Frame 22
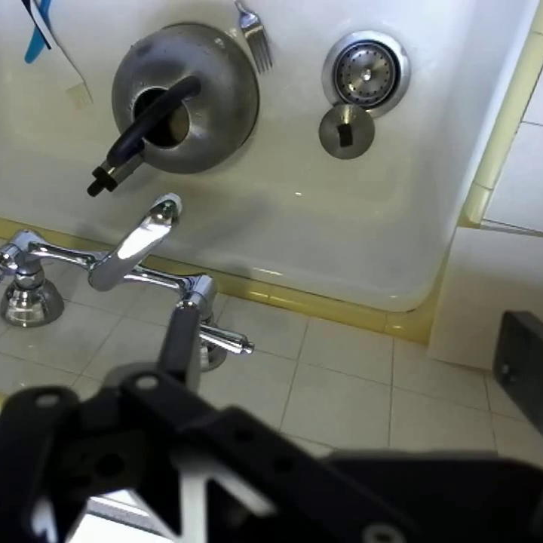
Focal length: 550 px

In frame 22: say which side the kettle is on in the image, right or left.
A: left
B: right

A

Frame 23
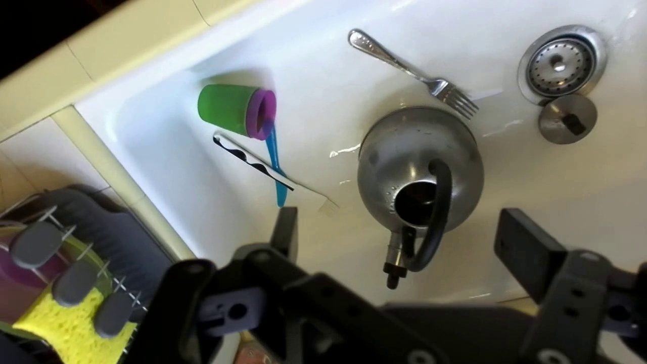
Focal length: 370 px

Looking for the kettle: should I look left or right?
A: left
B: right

B

